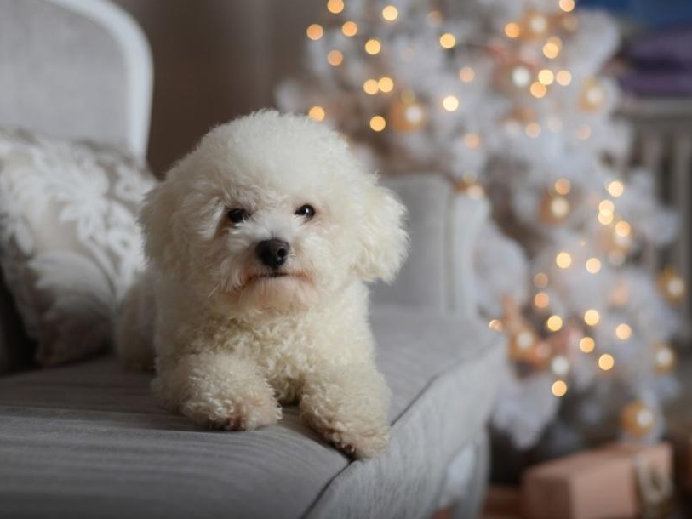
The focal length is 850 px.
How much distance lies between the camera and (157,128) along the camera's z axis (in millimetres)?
2871

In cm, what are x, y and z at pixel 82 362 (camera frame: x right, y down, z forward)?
(-47, 18, 150)

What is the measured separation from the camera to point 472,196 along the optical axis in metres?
2.18

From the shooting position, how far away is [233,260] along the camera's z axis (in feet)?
3.32

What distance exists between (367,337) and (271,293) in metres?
0.22

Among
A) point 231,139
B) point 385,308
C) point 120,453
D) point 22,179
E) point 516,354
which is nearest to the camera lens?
point 120,453

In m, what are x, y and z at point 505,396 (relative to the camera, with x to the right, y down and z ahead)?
(0.43, 0.37, 2.29)

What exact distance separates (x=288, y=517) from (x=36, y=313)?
0.86m

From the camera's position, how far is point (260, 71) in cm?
367

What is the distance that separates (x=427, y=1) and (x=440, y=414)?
1593 mm

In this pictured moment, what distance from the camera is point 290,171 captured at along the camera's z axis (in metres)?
1.05

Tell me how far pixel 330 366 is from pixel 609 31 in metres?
1.78

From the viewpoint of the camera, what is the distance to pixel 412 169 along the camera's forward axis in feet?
7.82

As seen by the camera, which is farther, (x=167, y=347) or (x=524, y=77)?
(x=524, y=77)

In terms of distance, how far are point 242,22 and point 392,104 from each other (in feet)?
4.53

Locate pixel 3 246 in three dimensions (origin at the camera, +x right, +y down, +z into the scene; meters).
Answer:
(-0.60, -0.02, 1.48)

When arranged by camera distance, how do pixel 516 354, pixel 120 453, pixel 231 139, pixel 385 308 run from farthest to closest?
1. pixel 516 354
2. pixel 385 308
3. pixel 231 139
4. pixel 120 453

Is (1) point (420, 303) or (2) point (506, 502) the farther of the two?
(2) point (506, 502)

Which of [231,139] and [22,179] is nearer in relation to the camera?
[231,139]

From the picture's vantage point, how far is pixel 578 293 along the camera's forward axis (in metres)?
2.36

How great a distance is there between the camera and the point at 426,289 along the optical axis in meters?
1.96

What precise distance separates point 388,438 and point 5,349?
2.66 feet

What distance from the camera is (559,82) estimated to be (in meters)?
2.42
